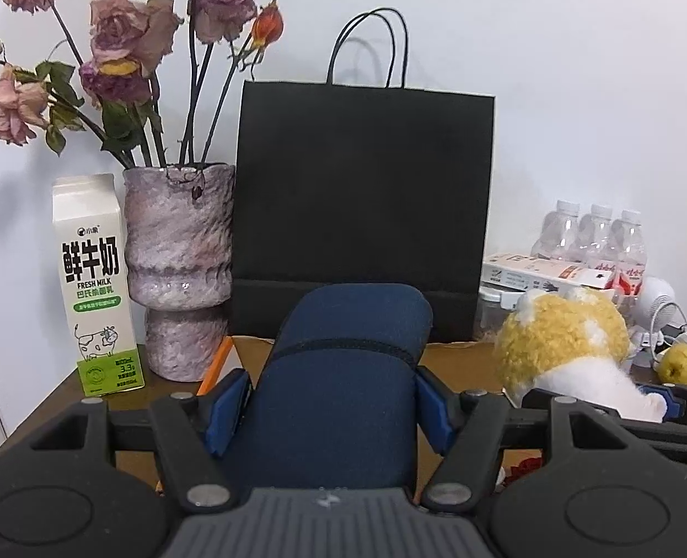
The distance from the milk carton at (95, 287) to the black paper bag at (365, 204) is 28.1 cm.
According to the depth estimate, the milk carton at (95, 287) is 35.6 cm from the camera.
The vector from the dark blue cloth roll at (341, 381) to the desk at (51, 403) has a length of 40.0 cm.
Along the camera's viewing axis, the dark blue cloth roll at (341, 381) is 12.7 cm out.
